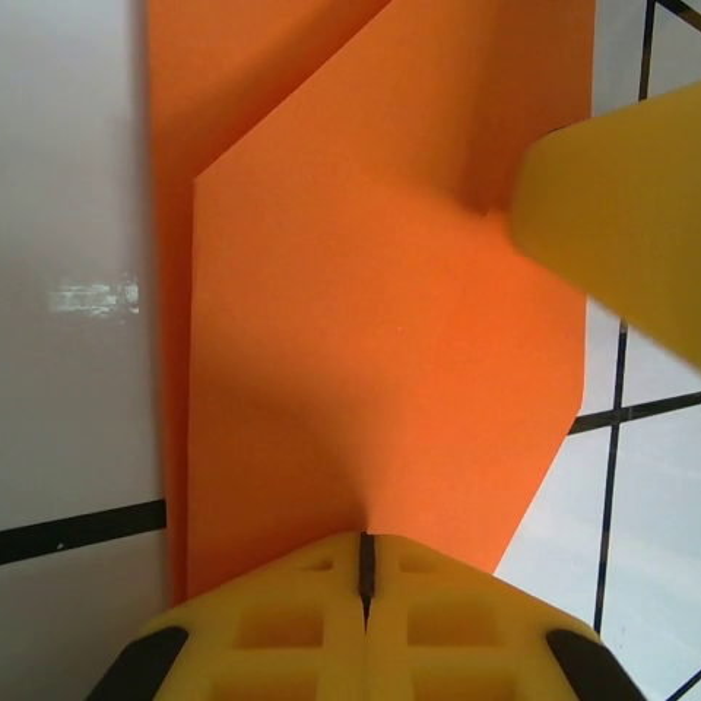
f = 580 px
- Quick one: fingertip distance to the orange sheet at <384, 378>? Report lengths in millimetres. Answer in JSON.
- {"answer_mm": 30}
